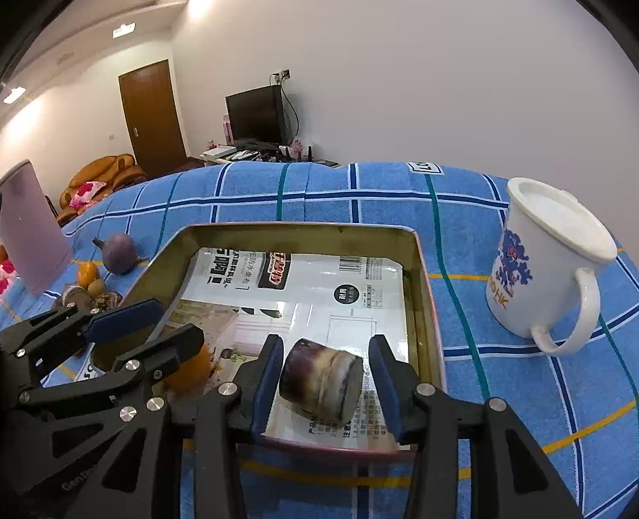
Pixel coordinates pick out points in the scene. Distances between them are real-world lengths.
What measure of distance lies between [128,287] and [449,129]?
1189 millimetres

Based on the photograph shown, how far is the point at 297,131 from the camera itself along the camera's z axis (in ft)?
5.24

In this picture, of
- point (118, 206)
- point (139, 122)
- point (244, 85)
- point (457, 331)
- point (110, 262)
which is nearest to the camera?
point (457, 331)

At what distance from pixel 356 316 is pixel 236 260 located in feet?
0.39

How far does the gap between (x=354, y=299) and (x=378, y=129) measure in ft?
4.07

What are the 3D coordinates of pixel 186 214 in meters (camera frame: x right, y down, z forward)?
(-0.159, -0.056, 0.267)

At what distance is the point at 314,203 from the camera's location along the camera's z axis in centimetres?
24.0

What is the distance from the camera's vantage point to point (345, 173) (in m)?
0.24

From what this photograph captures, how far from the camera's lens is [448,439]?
4.7cm

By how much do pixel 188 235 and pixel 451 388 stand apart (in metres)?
0.24

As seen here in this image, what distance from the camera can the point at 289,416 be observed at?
12.0 centimetres

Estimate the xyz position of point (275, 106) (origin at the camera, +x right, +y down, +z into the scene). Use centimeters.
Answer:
(-29.3, -102.4, 142.0)

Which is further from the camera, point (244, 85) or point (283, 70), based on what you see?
point (244, 85)

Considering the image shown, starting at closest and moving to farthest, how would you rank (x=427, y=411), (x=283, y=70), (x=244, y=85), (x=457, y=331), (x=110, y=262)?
(x=427, y=411), (x=457, y=331), (x=110, y=262), (x=283, y=70), (x=244, y=85)

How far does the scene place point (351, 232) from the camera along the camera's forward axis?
0.19 metres

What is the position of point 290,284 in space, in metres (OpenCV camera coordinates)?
(-0.024, 0.020, 0.201)

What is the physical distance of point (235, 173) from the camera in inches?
10.58

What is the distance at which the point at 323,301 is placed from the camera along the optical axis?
0.19 metres

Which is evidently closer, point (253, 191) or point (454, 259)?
point (454, 259)

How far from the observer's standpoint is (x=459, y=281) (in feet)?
0.64

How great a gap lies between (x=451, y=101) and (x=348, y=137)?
65.5 cm

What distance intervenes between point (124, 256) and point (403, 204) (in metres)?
0.31
